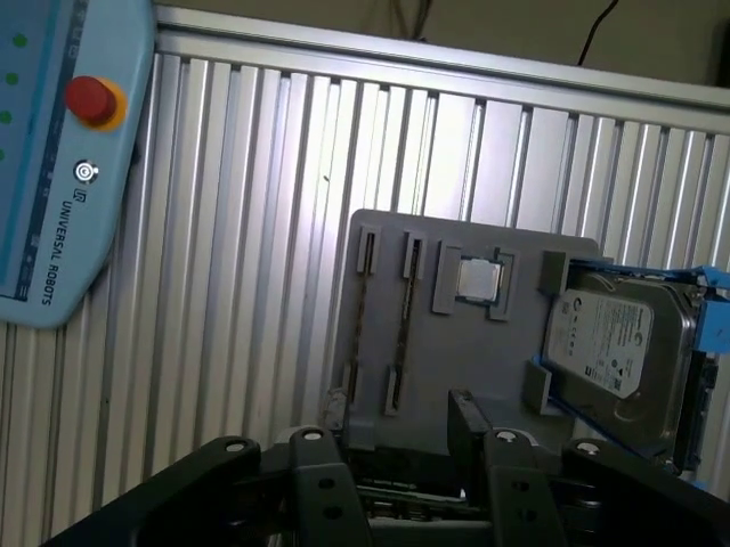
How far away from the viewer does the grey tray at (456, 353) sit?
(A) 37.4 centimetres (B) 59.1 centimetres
A
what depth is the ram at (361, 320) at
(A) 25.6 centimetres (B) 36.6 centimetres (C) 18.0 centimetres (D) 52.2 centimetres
B
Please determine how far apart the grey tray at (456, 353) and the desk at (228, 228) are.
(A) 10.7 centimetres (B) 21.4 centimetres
B
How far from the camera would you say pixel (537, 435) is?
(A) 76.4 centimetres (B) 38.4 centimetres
B
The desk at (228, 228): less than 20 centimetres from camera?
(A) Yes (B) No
B
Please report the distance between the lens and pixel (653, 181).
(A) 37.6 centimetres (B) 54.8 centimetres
A
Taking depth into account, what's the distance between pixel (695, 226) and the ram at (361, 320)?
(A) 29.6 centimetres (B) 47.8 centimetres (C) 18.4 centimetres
A
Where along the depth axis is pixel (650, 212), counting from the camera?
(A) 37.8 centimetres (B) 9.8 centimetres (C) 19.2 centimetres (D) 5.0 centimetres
A
